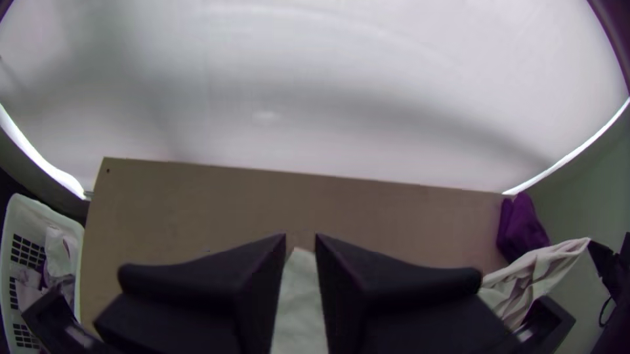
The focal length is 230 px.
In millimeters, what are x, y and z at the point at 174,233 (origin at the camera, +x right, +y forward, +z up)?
(-177, 280, -74)

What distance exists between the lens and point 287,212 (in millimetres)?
327

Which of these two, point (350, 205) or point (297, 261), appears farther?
point (350, 205)

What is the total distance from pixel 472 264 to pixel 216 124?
22.08 inches

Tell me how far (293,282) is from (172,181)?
0.232m

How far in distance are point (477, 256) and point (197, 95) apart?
23.82 inches

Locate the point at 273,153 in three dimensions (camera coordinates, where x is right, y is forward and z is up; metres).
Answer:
(-0.045, 0.406, 0.051)

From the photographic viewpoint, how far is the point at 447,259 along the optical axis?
34.5cm

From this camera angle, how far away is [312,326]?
0.868ft

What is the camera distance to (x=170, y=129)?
0.326 meters

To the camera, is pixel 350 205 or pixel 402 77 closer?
pixel 402 77

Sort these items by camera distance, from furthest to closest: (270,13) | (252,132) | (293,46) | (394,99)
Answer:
1. (252,132)
2. (394,99)
3. (293,46)
4. (270,13)

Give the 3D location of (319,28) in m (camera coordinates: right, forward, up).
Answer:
(0.021, 0.194, 0.158)

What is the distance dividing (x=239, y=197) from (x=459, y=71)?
1.203ft

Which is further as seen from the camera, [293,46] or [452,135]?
[452,135]

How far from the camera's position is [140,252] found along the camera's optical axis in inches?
10.06

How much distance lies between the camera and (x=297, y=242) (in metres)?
0.312

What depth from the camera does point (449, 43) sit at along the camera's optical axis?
7.44 inches

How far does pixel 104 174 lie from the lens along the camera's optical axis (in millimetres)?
284

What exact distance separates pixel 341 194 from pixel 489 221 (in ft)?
1.373

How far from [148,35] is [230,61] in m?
0.111

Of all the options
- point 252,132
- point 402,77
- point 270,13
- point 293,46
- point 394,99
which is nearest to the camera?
point 270,13

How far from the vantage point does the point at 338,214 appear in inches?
13.47
